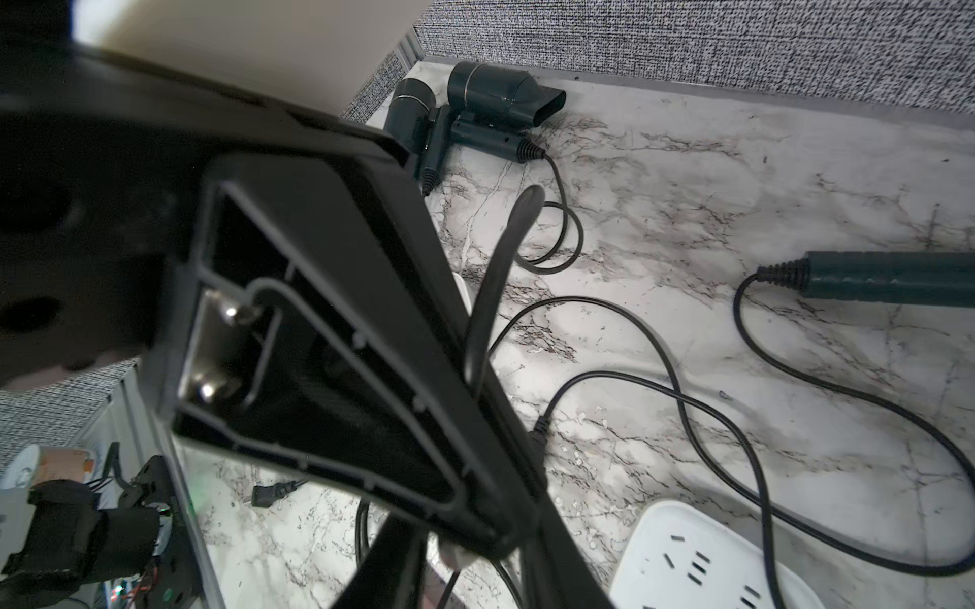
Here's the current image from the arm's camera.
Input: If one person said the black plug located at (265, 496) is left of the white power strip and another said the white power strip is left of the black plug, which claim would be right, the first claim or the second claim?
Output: the first claim
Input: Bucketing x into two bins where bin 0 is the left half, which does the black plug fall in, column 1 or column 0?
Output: column 0
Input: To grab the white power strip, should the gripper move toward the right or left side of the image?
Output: right
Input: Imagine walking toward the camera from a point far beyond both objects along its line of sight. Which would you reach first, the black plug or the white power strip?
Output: the black plug
